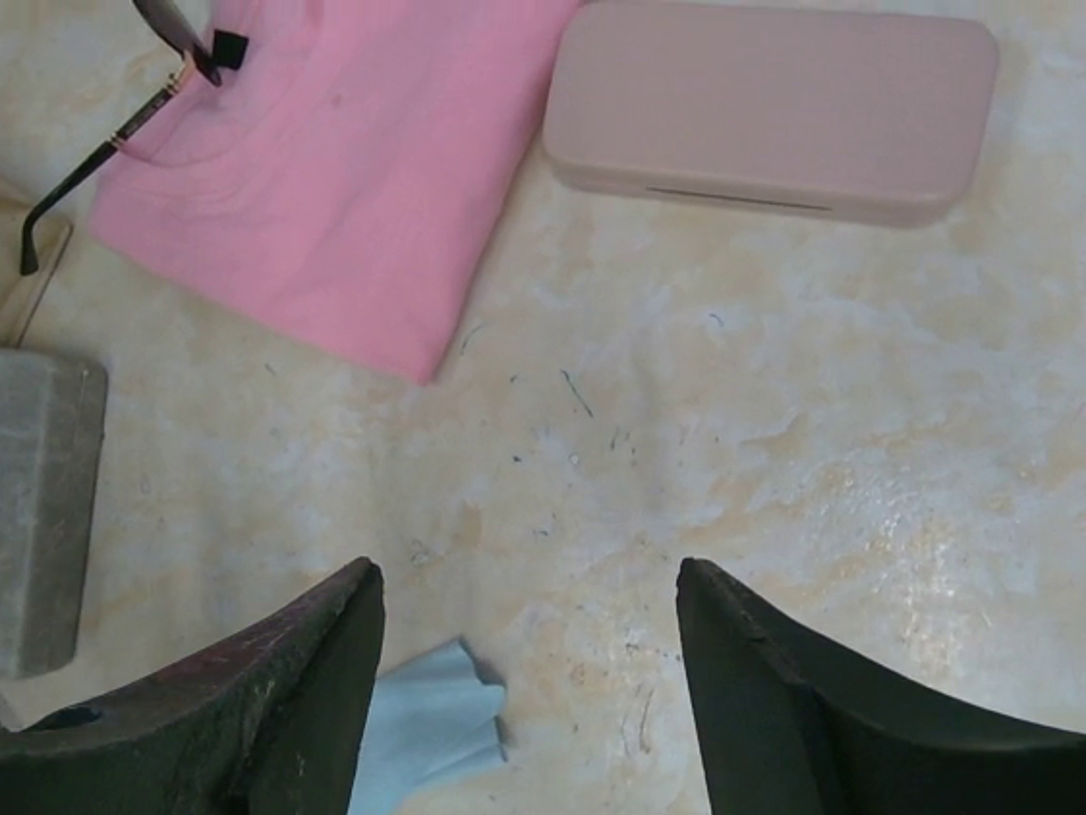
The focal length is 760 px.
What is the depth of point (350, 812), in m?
0.347
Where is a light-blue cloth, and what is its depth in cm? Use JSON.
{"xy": [429, 729], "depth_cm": 33.7}
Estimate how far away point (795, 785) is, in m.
0.082
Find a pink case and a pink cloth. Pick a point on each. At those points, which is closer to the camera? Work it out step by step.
Pink case: at (791, 111), depth ~ 28.1 cm
Pink cloth: at (323, 194), depth ~ 33.4 cm
Comparison: 28.1 < 33.4
Closer: pink case
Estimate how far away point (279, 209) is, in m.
0.343
